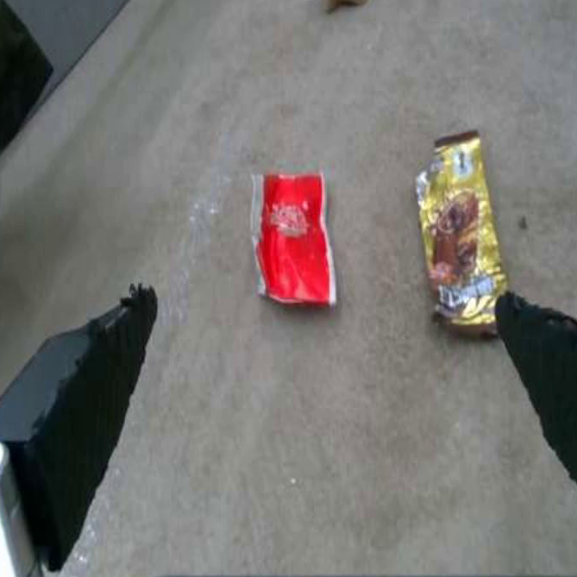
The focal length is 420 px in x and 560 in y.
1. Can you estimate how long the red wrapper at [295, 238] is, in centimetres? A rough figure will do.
Approximately 15cm
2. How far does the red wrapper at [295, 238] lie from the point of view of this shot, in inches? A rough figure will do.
Approximately 18in
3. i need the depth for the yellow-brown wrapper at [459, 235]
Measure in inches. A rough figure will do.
Approximately 17in
